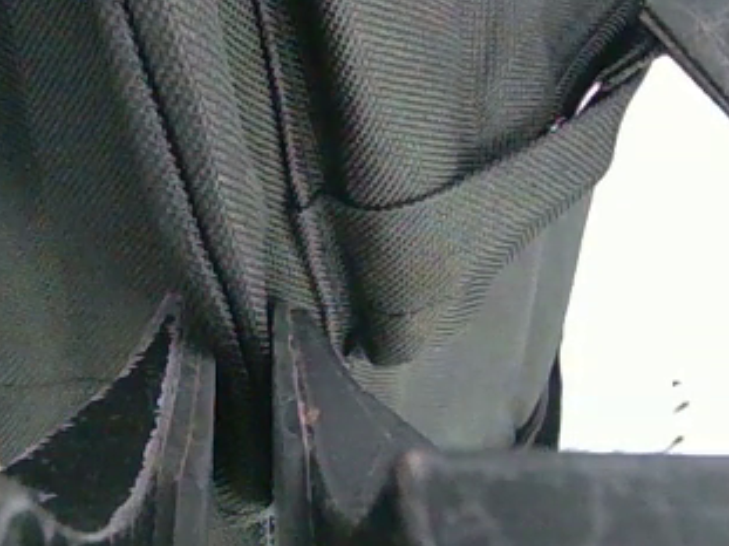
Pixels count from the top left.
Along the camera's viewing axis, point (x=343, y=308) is 0.17 m out.
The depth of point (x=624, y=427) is 0.65 m.
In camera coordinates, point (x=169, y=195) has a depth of 0.12 m.
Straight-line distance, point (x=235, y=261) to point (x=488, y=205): 0.06 m.
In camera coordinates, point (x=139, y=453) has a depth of 0.09 m.
